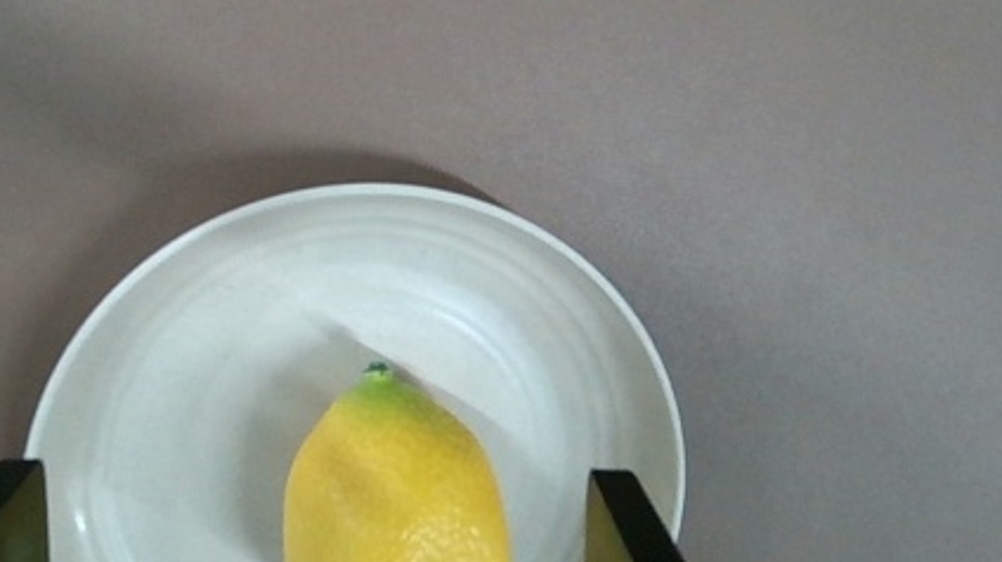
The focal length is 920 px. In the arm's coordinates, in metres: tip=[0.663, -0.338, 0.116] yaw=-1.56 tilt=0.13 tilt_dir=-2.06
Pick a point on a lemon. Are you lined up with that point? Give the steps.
Lemon: at (398, 539)
Going straight down, the gripper lands at: (297, 317)
Error right in the image ≈ 0.023 m
Error up in the image ≈ -0.045 m
Image right, in the arm's axes = (cos(yaw), sin(yaw)) = (cos(-1.56), sin(-1.56)) = (0.011, -1.000)
Image up, in the arm's axes = (-sin(yaw), cos(yaw)) = (1.000, 0.011)
Move = error right × image right + error up × image up = 0.023 × (0.011, -1.000) + (-0.045) × (1.000, 0.011) = (-0.045, -0.023) m
Goal = tip + move = (0.663, -0.338) + (-0.045, -0.023) = (0.618, -0.361) m
Distance to move = √((-0.045)² + (-0.023)²) = 0.051 m
Lined up (within 0.02 m)? 0.051 ≥ 0.02, so no
